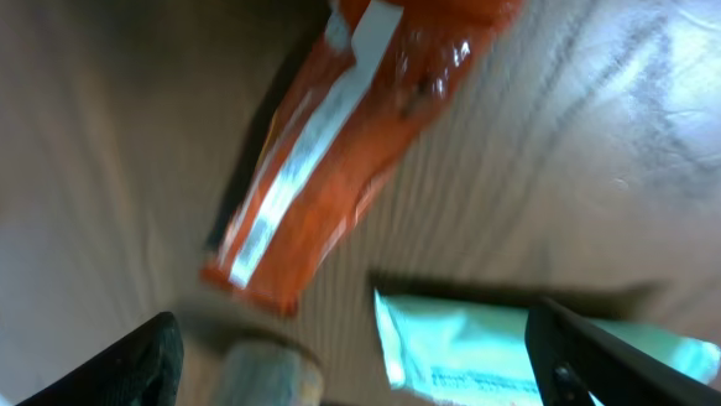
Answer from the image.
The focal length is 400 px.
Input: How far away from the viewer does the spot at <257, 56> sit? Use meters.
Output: 0.135 meters.
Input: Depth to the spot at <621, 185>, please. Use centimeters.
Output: 13.4 centimeters.
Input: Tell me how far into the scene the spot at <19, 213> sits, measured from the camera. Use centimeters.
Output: 23.2 centimeters.
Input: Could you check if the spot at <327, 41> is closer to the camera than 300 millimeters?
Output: Yep.
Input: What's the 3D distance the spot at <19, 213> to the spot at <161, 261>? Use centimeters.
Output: 9.3 centimeters.
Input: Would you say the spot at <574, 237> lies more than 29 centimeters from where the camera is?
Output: Nope.
